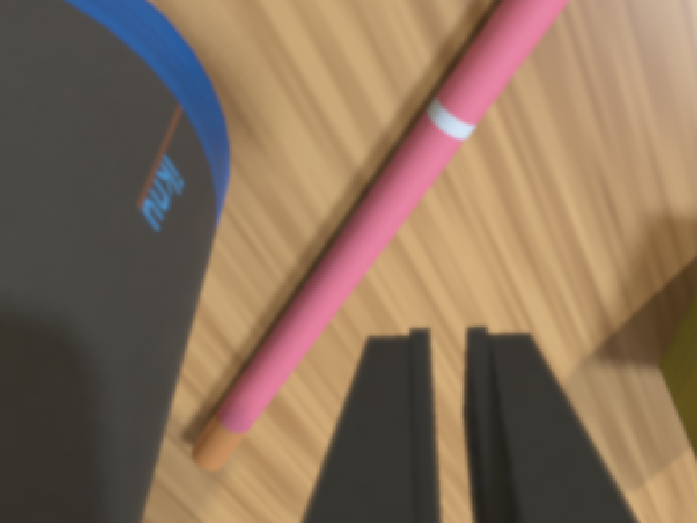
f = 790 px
Q1. Please tell me the depth of the pen seen at (420,160) as seen from the camera.
A1. The pen seen at (420,160) sits about 0.121 metres away.

Q2. Please determine whether point (214,329) is closer to the camera than point (652,145).
A2. no

Q3. Could you estimate how far point (453,53) is from the camera?
A3. Depth: 0.118 metres.

Q4. Point (507,287) — depth?
A4. Approximately 0.144 metres.

Q5. From where the camera stands, is point (649,8) or point (588,380) closer?
A5. I'd say point (649,8).

